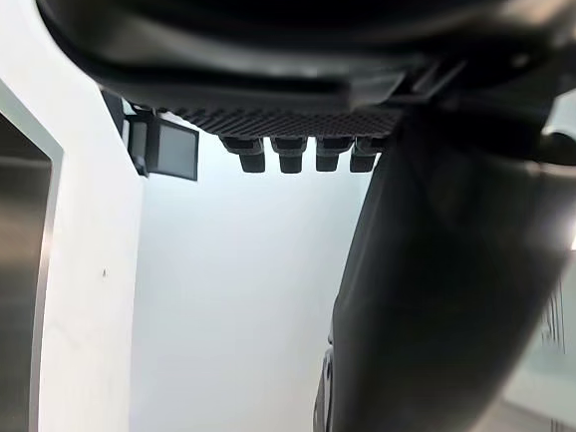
Query: Please tell me the depth of the spot at pixel x=194, y=54 as seen from the camera.
Result: 4.8 centimetres
Query: How far from the camera would you say the spot at pixel x=89, y=330 is?
Result: 60.4 centimetres
Query: Need depth of the spot at pixel x=301, y=74 from the camera.
Result: 4.9 centimetres
Query: what is distance of the spot at pixel x=66, y=314 to the camera
Result: 47.5 centimetres
Query: Estimate, in the real 3D scene, the distance from the spot at pixel x=89, y=330 to the spot at pixel x=73, y=420.
Result: 15.8 centimetres
